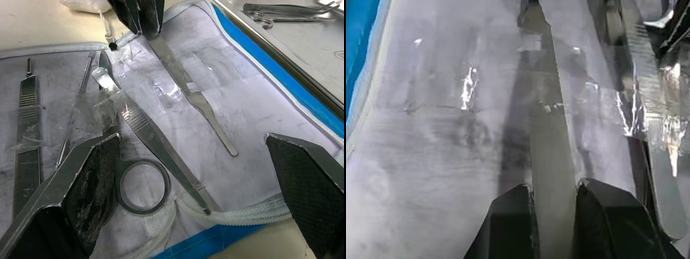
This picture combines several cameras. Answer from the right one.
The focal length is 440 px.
(1) Please estimate how far point <350, 147> lies from the flat slim handle at <536, 95>.
Solution: ~5.4 centimeters
(2) Please estimate how far point <498, 48> lies from point <441, 123>.
Solution: ~3.4 centimeters
(3) Please estimate how far point <564, 248> lies from point <646, 234>.
Solution: ~2.1 centimeters
(4) Please estimate how far point <564, 207> lies from point <428, 82>.
Solution: ~6.3 centimeters
(5) Could you check if the flat slim handle at <536, 95> is closer to the camera than 29 centimeters? (Y/N)
Solution: Y
(6) Tell me which of point <564, 248> and point <441, 123> is more distant from the lens.
Solution: point <441, 123>
(7) In this picture, how far from the camera is point <564, 207>?
Solution: ~9.3 centimeters
